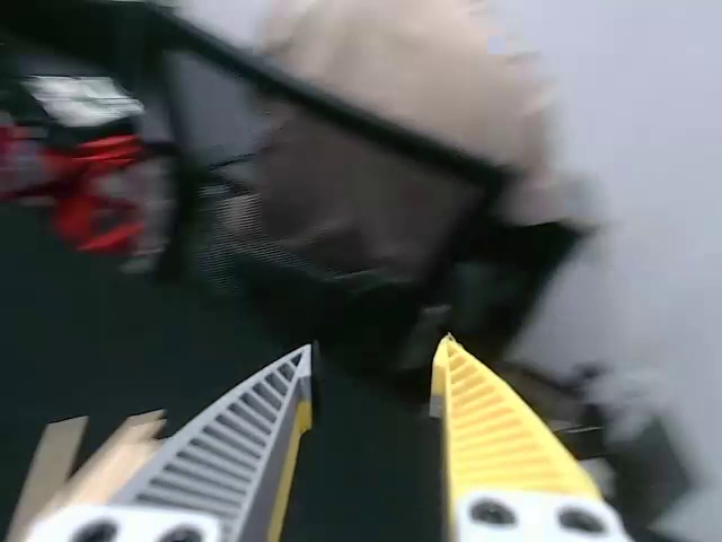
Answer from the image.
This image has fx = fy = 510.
<question>Looking at this photo, what's the depth of the spot at (425, 453)? Measure in cm. Return JSON.</question>
<answer>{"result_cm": 46.0}</answer>
<question>How far off is the spot at (645, 155) from whoever took this picture? Measure in cm. Return JSON.</question>
<answer>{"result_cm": 136.6}</answer>
<question>How much further away from here is the spot at (648, 282) than the spot at (147, 403)? Measure in cm. Return JSON.</question>
<answer>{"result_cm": 106.3}</answer>
<question>Does the spot at (19, 303) sit beyond the 100 cm mark from the camera? Return JSON.</question>
<answer>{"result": false}</answer>
